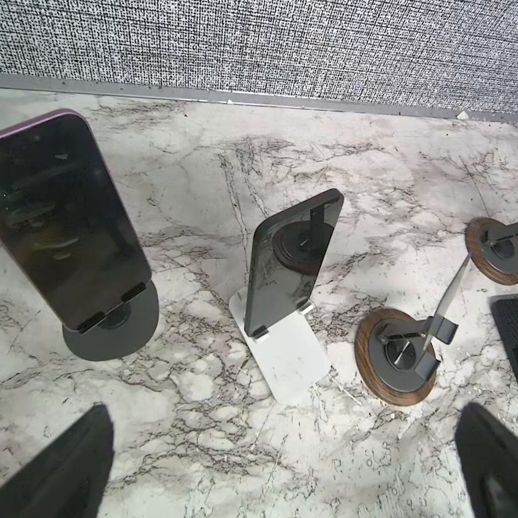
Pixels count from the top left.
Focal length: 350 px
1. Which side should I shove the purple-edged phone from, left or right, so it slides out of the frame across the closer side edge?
right
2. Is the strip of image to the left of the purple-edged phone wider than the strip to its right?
no
